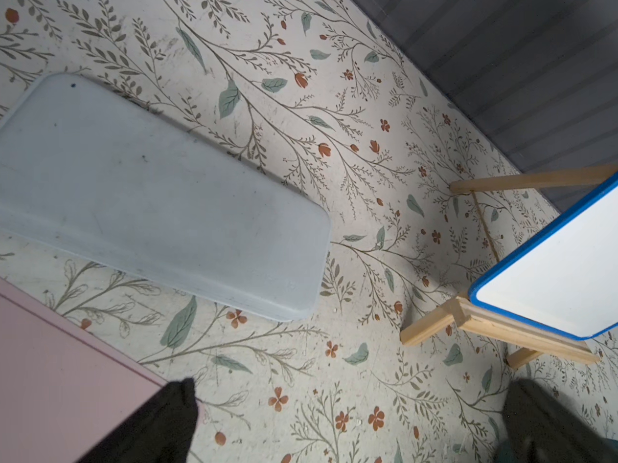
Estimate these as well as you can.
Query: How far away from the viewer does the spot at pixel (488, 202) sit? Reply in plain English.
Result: The camera is separated from the spot at pixel (488, 202) by 471mm.
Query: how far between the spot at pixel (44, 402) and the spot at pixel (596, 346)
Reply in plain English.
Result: The straight-line distance between the spot at pixel (44, 402) and the spot at pixel (596, 346) is 737mm.
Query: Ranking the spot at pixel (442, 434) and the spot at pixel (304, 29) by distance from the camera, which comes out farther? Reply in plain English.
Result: Comparing how far the spot at pixel (442, 434) and the spot at pixel (304, 29) are from the camera, the farther is the spot at pixel (304, 29).
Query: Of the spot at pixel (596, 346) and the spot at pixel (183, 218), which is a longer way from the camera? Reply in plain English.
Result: Of the spot at pixel (596, 346) and the spot at pixel (183, 218), the more remote from the camera is the spot at pixel (596, 346).
